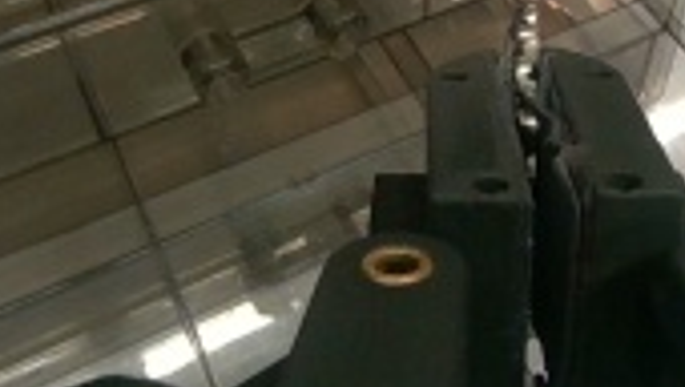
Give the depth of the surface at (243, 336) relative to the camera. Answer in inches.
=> Around 8.9in.
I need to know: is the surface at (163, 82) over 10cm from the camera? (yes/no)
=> Yes.
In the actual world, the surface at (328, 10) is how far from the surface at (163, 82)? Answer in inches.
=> Around 1.3in.
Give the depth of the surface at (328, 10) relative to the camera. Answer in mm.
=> Around 168mm.
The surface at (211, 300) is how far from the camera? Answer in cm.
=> Around 23.1cm.
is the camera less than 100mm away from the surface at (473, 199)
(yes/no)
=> Yes.
